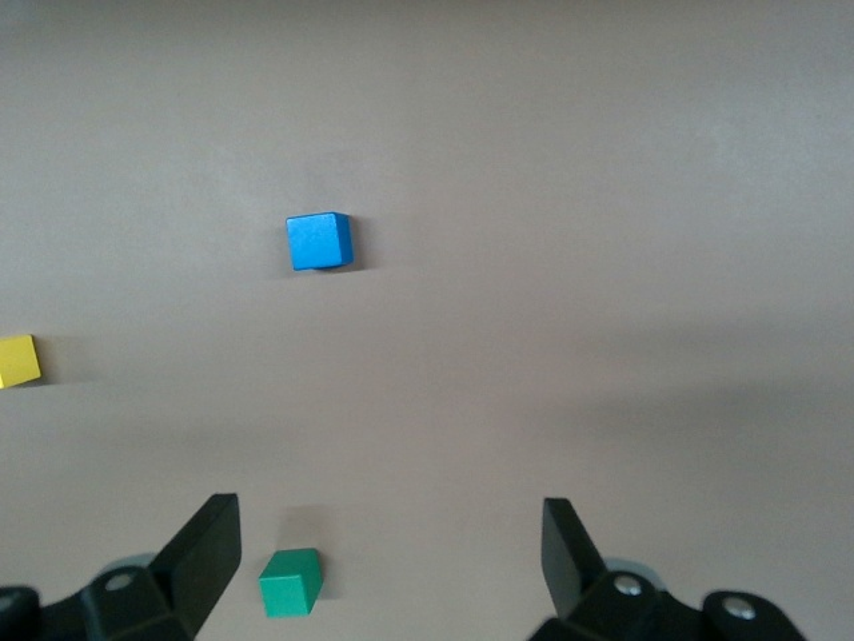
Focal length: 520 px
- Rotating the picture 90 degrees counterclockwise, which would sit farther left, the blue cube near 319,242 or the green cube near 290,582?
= the blue cube
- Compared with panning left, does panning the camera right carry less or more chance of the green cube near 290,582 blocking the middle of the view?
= less
